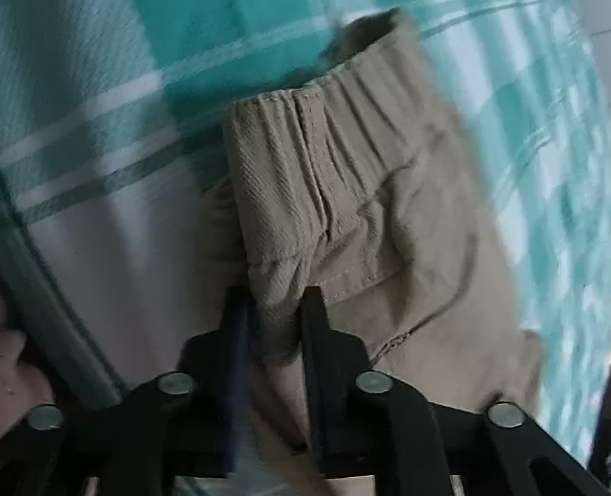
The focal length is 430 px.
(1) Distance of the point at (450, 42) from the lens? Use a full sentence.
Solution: Along the camera's viewing axis, the point at (450, 42) is 305 mm out.
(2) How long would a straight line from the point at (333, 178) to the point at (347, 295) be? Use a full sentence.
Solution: The point at (333, 178) and the point at (347, 295) are 44 mm apart.
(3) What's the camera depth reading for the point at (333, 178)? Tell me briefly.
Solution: The point at (333, 178) is at a depth of 135 mm.
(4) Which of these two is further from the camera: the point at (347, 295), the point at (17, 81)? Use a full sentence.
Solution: Of the point at (347, 295) and the point at (17, 81), the camera is farther from the point at (347, 295).
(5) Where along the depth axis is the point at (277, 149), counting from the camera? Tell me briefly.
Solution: The scene depth at the point at (277, 149) is 119 mm.
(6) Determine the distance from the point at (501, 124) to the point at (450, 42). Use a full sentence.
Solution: Between the point at (501, 124) and the point at (450, 42), the distance is 116 mm.
